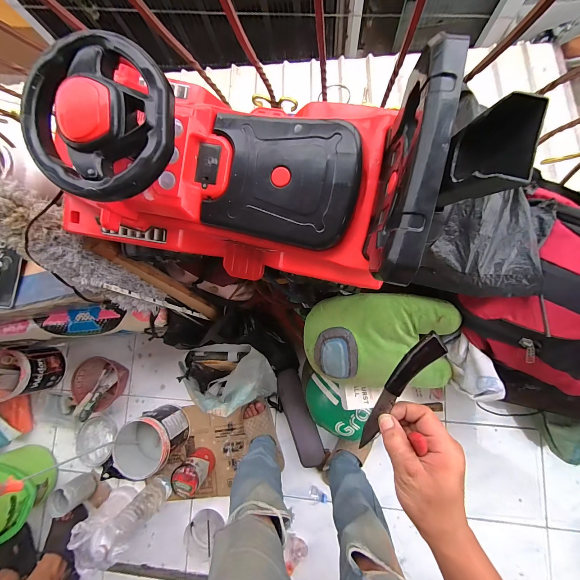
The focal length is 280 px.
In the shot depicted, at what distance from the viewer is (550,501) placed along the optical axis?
3.139ft

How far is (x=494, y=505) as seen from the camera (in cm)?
96.3

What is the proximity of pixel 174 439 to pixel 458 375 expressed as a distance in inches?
36.57

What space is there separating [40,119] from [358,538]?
91.9 centimetres

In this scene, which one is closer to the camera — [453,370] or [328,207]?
[328,207]

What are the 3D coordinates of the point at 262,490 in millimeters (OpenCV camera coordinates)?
(-69, 493, 695)

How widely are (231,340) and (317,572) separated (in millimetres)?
956

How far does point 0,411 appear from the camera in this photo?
110.1cm

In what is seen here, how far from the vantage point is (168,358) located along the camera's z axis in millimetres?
1152

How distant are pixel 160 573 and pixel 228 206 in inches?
55.52

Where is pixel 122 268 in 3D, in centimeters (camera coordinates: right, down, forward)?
(-37.8, -5.0, 62.2)

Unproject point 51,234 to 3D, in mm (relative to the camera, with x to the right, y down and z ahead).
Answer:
(-460, -108, 531)

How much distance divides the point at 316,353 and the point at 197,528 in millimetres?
1002

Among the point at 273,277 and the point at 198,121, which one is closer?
the point at 198,121

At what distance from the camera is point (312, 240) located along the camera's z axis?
0.42 meters

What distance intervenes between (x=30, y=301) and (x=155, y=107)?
64.6cm

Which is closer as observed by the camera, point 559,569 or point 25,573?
point 559,569

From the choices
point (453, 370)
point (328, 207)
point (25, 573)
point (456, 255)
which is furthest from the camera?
point (25, 573)

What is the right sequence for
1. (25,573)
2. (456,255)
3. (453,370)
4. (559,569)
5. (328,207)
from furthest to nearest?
1. (25,573)
2. (559,569)
3. (453,370)
4. (456,255)
5. (328,207)

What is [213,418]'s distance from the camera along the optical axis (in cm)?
108.3

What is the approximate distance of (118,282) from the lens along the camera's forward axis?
2.025ft

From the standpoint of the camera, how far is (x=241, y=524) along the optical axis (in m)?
0.59

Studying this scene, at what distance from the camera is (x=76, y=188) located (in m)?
0.33
